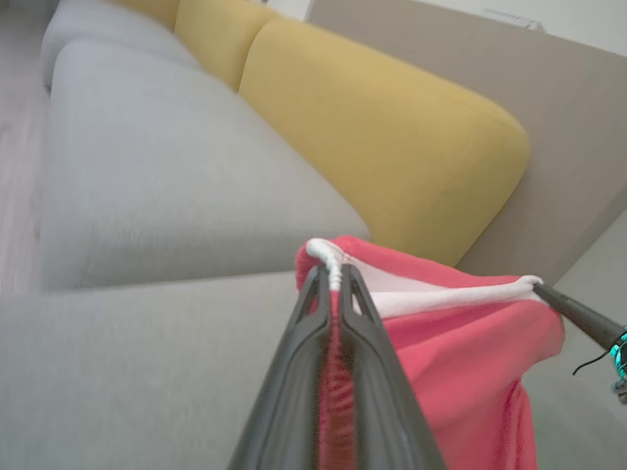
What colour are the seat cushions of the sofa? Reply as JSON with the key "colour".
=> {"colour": "grey"}
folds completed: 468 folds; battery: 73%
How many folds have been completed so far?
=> 468 folds have been completed.
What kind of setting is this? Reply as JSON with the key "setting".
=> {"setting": "indoors, beside a sofa"}
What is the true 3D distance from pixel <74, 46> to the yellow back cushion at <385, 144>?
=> 96.7 centimetres
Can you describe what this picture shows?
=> A gripper in the foreground and another at the right hold up a pinkish-red and white piece of fabric in front of a grey sofa with yellow back cushions.
